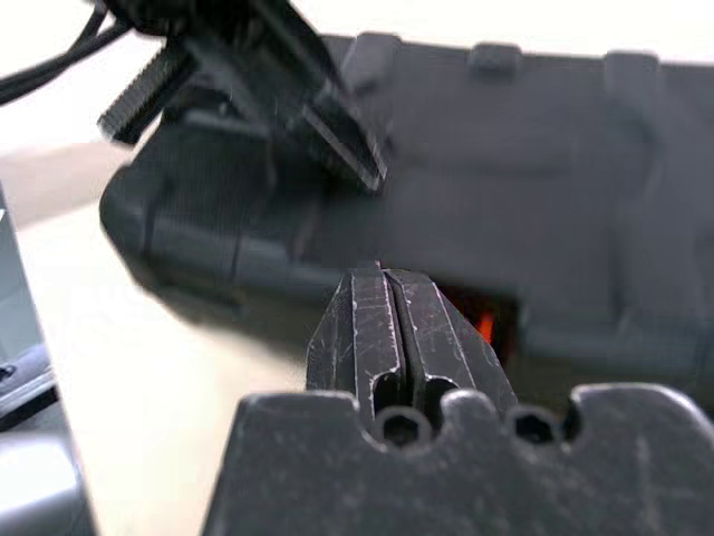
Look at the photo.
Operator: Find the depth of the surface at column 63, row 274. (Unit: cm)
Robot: 20.2
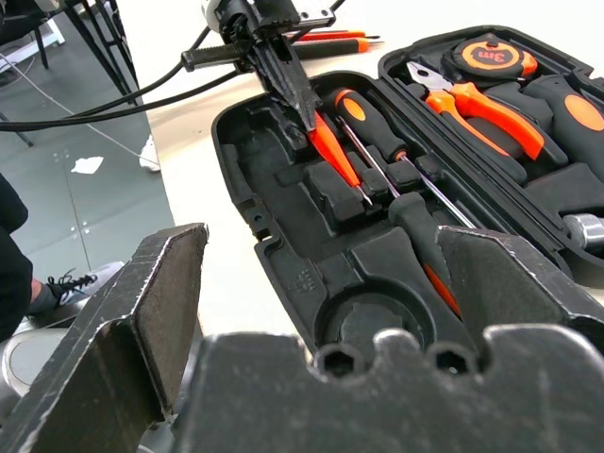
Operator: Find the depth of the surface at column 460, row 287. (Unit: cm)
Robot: 9.1
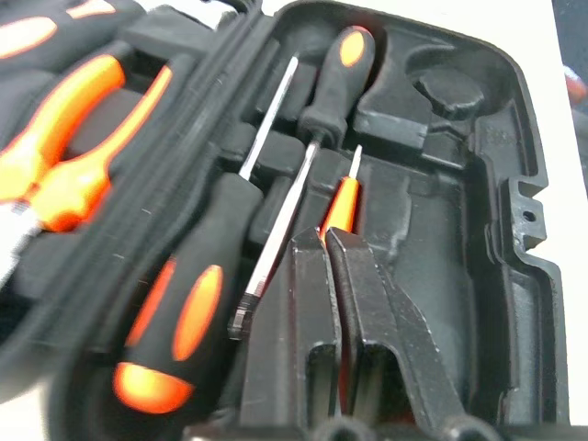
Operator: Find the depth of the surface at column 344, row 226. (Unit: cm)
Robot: 13.5
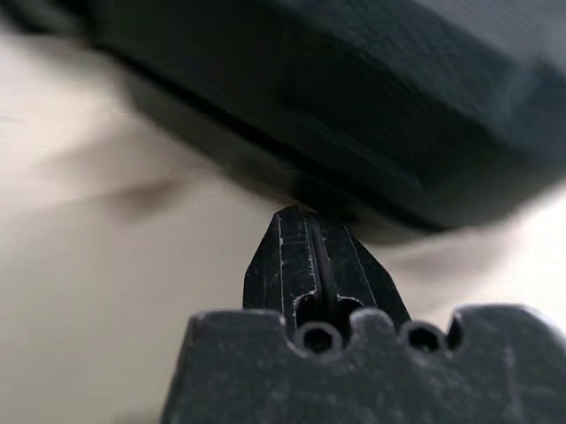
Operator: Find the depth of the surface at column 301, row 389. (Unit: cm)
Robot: 4.5
